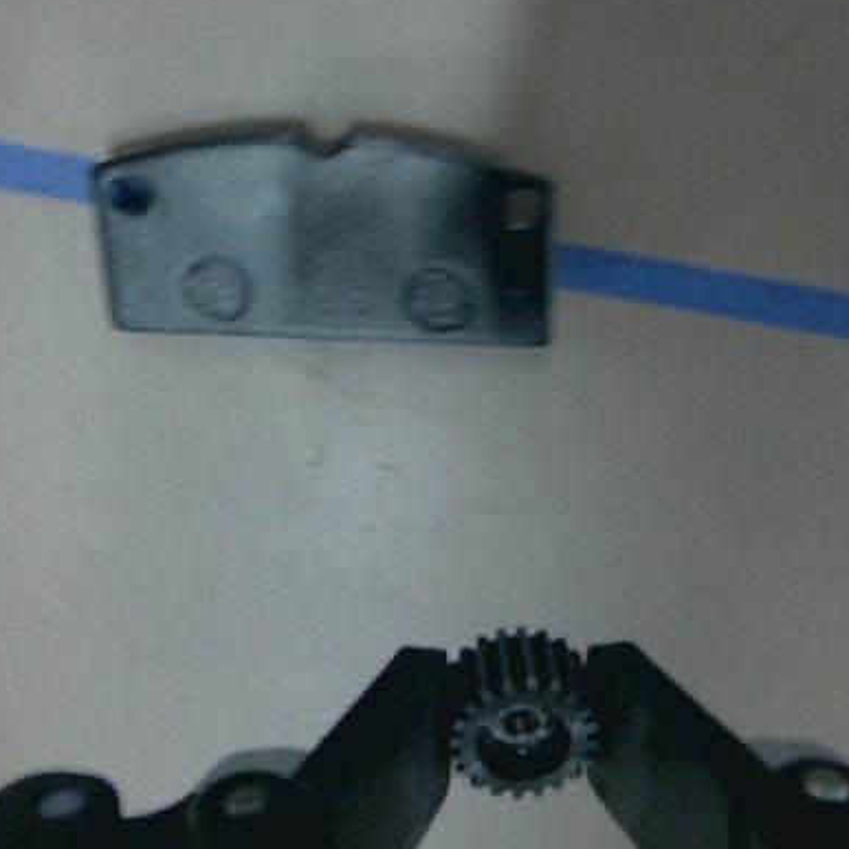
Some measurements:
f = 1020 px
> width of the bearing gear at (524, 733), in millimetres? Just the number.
17
